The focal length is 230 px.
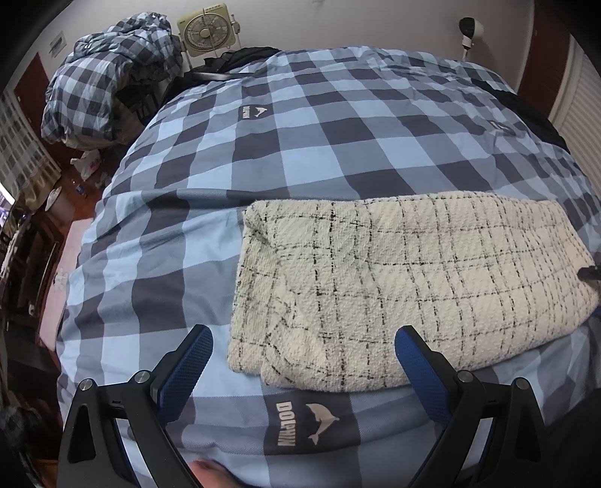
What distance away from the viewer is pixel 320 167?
0.286 metres

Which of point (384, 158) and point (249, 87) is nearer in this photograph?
point (384, 158)

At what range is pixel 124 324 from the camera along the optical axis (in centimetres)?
20.9

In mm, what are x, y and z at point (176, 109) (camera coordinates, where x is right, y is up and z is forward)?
(-356, 414, 469)

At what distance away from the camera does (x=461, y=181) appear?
0.256 metres

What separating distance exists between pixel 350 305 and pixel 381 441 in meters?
0.118

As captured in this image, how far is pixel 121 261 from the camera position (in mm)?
243

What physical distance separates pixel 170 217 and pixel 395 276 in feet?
0.918

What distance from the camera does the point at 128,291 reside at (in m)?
0.219

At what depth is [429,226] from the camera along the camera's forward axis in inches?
7.26

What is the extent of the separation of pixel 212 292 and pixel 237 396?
10.5cm

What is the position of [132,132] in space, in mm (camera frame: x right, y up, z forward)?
(-959, 705, 870)

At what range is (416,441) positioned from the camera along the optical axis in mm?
130

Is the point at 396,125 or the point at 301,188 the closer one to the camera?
the point at 301,188

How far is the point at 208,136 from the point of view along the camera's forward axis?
36.6 cm

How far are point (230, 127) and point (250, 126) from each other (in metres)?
0.045

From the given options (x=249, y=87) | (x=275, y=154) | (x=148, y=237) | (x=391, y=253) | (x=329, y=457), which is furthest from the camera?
(x=249, y=87)

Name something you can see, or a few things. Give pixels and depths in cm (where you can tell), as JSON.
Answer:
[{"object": "small fan", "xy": [209, 33]}, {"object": "blue checked bedcover", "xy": [300, 142], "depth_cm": 31.8}]
